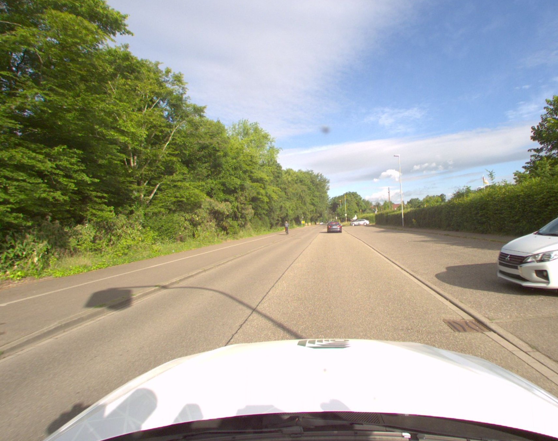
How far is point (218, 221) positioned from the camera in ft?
103

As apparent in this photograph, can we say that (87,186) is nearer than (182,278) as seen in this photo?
No

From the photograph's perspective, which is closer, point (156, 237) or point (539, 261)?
point (539, 261)

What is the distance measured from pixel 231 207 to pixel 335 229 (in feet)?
44.4

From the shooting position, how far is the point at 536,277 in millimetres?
5044

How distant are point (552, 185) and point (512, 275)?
9243 millimetres

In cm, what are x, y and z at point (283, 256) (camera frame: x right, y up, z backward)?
(30, -157, -1427)

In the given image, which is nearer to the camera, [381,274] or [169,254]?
[381,274]

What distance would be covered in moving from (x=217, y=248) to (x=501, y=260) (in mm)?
17483

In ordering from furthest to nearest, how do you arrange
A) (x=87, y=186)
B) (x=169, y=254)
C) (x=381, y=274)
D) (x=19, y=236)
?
(x=169, y=254), (x=87, y=186), (x=19, y=236), (x=381, y=274)

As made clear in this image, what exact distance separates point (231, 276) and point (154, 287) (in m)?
2.07

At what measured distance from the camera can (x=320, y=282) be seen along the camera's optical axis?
7566 mm

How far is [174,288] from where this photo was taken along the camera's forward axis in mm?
8718

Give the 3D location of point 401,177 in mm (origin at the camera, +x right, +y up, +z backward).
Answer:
(14057, 4892, -34655)

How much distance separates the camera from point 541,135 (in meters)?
19.2

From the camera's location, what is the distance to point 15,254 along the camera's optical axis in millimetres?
11203

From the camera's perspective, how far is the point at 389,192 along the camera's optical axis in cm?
6890

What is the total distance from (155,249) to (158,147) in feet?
22.0

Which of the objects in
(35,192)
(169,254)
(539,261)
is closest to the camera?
(539,261)

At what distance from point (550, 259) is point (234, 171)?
3013cm

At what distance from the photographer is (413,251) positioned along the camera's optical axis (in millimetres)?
13269

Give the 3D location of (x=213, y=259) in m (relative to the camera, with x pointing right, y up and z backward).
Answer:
(-2.78, -1.71, -14.38)

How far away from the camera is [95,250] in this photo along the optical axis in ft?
49.8
